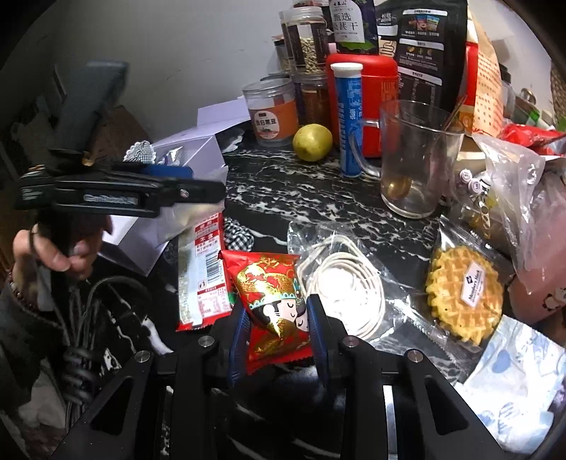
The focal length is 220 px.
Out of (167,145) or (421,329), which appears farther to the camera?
(167,145)

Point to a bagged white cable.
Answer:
(339, 283)

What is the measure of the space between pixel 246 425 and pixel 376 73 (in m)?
0.371

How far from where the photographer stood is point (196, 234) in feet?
0.676

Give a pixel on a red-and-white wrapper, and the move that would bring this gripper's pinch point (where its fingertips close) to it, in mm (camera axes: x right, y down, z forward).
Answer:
(201, 272), offset (-69, -9, 52)

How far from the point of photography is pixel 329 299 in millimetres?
158

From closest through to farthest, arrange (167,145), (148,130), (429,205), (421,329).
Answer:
1. (421,329)
2. (429,205)
3. (167,145)
4. (148,130)

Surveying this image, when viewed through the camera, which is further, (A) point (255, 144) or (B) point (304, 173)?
(A) point (255, 144)

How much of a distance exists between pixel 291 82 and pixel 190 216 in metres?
0.266

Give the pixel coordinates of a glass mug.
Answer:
(414, 155)

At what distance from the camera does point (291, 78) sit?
29.7 cm

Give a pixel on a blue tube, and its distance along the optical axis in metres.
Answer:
(348,120), 0.203 metres

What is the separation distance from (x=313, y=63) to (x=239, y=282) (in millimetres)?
322

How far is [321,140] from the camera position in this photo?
10.49 inches

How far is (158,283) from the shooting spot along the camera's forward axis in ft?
0.718

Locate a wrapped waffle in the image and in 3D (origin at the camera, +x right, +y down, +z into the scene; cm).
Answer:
[463, 293], at (14.2, 4.0, 11.9)

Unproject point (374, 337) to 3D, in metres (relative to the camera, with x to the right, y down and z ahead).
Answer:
(0.072, 0.073, 0.143)

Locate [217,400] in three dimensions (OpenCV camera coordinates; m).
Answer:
(-0.049, 0.127, 0.135)

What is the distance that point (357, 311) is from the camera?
0.149m

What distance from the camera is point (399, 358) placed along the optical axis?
0.066 meters

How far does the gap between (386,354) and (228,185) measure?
0.293 m

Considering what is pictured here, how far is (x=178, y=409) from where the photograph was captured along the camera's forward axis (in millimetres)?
42

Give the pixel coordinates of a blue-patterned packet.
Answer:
[512,389]
